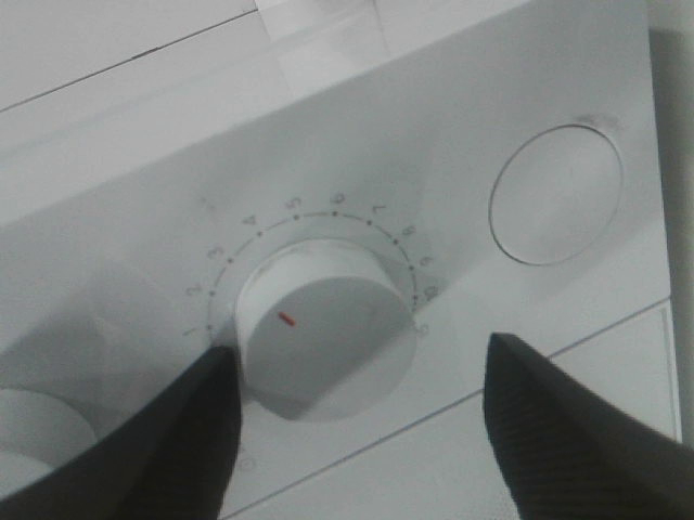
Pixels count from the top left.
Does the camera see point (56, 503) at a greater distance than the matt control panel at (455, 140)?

no

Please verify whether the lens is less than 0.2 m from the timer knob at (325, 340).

yes

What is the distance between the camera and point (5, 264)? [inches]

That's 4.0 in.

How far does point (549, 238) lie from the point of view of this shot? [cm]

Somewhere near 13.2 cm.

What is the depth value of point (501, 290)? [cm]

Looks like 13.4 cm.

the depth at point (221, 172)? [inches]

I'd estimate 4.2 in.

